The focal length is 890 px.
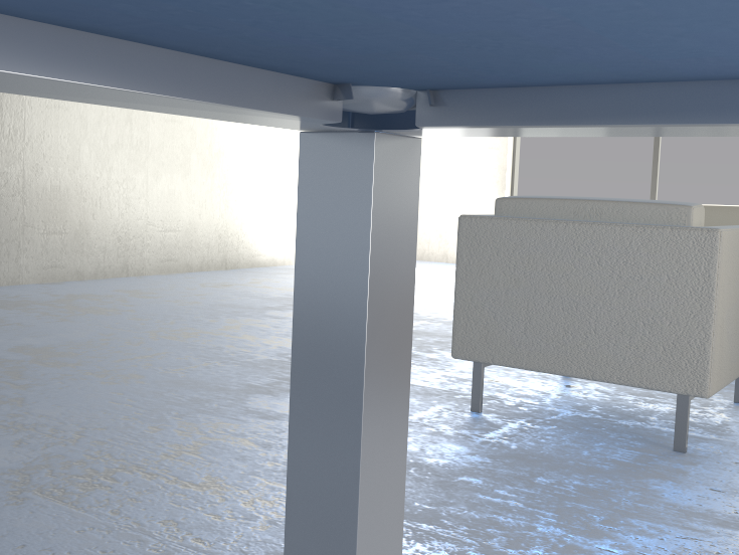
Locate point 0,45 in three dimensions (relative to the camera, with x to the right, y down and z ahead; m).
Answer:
(-0.23, -0.15, 0.55)

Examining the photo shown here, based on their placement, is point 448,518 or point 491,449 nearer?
point 448,518

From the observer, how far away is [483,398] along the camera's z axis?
291 cm

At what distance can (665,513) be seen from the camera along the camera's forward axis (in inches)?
75.7

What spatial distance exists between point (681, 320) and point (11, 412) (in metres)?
1.82

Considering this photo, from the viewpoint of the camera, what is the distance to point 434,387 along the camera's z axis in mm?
3037

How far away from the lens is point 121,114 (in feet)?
19.2

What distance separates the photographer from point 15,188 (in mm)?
5243

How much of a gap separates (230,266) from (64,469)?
4.98 m

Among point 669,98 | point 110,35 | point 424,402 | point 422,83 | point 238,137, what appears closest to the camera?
point 110,35

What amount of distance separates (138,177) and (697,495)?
4762 millimetres

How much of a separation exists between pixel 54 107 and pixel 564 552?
4.66 metres

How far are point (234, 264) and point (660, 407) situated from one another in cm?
454

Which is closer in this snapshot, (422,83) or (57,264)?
(422,83)

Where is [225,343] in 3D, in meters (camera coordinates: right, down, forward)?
(-0.60, 0.27, 3.68)

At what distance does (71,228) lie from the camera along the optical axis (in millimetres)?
5617

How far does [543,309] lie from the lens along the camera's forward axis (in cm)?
256

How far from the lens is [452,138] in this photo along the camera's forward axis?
8.46m

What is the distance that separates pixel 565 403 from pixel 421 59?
2.37 metres

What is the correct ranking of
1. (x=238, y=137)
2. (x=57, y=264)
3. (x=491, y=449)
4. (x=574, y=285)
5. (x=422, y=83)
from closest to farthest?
(x=422, y=83)
(x=491, y=449)
(x=574, y=285)
(x=57, y=264)
(x=238, y=137)

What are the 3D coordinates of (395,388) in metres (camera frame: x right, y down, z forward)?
(0.03, 0.13, 1.04)

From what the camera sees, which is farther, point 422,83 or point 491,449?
point 491,449

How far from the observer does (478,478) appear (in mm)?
2090
